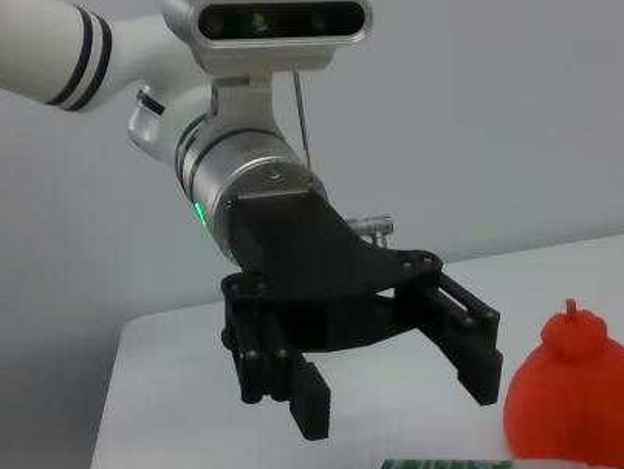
### From this vantage point, how far off is the orange at (589, 393)? (in centimetres) Just the number.
47

### Identify the one closer to the camera: the spot at (54, 242) or the spot at (336, 384).
spot at (336, 384)

### Depth reading at the spot at (621, 441)? (in centimetres) Just the number.
47

### Is the spot at (171, 249) more than 200 cm from where the picture was taken?
no

### What depth would a depth sensor at the camera report for the spot at (144, 466)? (in centimetres) Just the number.
56

